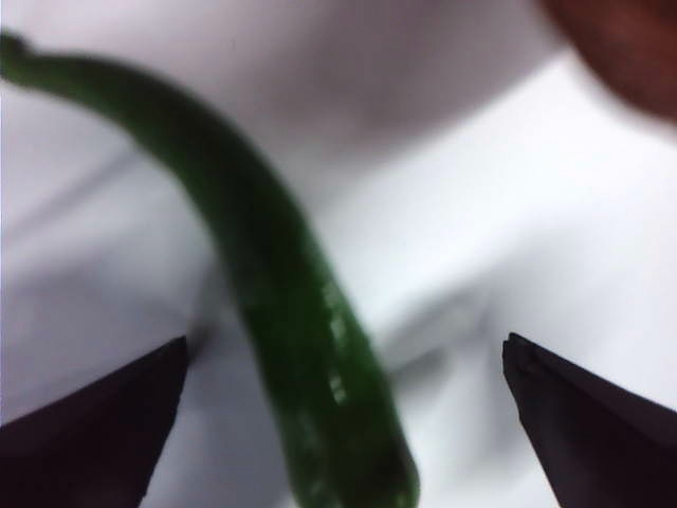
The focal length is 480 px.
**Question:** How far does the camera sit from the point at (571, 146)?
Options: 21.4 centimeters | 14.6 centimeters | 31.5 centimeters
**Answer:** 14.6 centimeters

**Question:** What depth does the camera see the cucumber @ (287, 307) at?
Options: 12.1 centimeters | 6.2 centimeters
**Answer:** 12.1 centimeters

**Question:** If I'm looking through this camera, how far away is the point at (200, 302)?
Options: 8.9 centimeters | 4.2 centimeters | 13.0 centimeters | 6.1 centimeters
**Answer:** 13.0 centimeters

